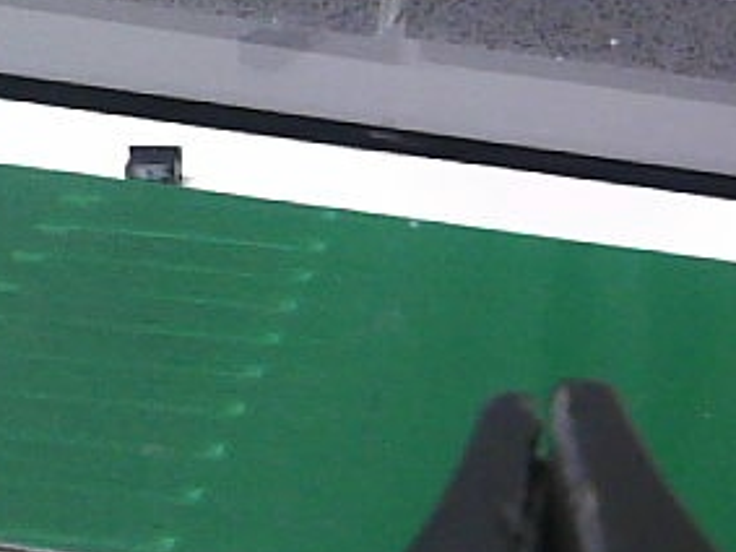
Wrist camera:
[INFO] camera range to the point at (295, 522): 28 centimetres
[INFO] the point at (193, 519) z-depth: 28 centimetres
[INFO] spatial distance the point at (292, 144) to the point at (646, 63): 16 centimetres
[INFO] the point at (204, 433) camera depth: 30 centimetres
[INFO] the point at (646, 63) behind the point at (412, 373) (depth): 19 centimetres
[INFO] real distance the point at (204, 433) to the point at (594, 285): 12 centimetres
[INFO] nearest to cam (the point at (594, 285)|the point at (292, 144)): The point at (594, 285)
